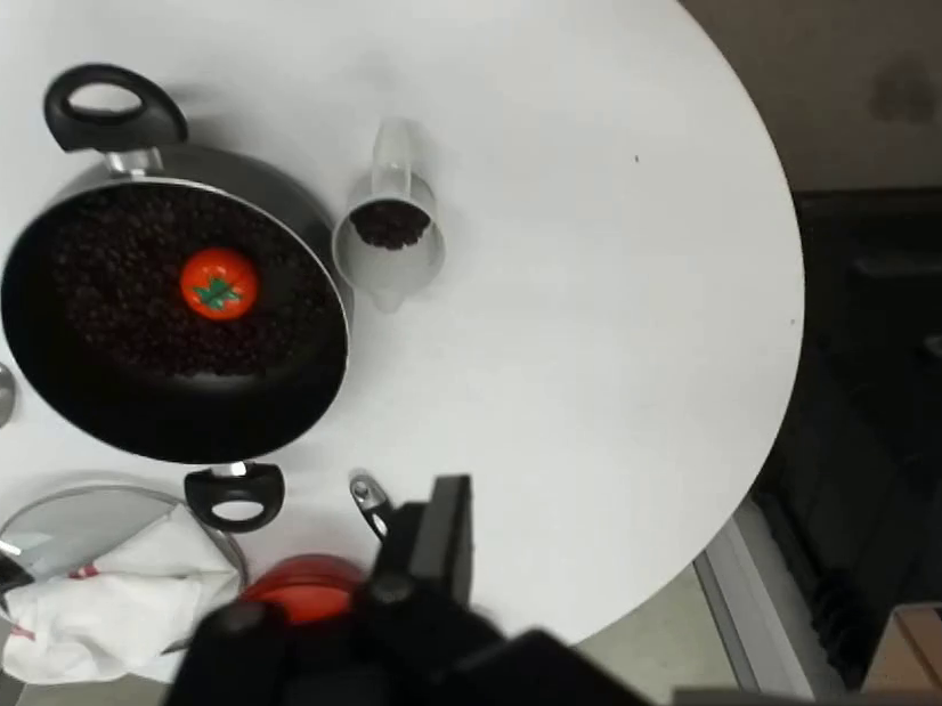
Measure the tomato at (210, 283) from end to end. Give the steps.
Real size ≈ 6.1 cm
Edge pixels: (180, 283), (258, 283)
Apparent size = 258 − 180 = 78 px
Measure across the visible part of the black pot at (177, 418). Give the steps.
Real size ≈ 25.4 cm
Edge pixels: (76, 424), (259, 162)
Apparent size = √((259 − 76)² + (424 − 162)²) = 320 px
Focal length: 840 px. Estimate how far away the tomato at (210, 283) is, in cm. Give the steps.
Distance from the camera = focal length × real size / apparent size = 840 × 6.1 / 78 = 65.7 cm
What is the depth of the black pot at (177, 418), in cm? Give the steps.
Distance from the camera = focal length × real size / apparent size = 840 × 25.4 / 320 = 66.7 cm
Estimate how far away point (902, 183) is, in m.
1.56
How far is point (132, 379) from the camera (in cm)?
73.3
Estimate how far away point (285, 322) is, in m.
0.72
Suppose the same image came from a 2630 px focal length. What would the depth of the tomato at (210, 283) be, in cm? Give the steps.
Distance from the camera = focal length × real size / apparent size = 2630 × 6.1 / 78 = 205.7 cm
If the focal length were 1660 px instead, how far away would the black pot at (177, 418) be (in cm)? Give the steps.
Distance from the camera = focal length × real size / apparent size = 1660 × 25.4 / 320 = 131.8 cm
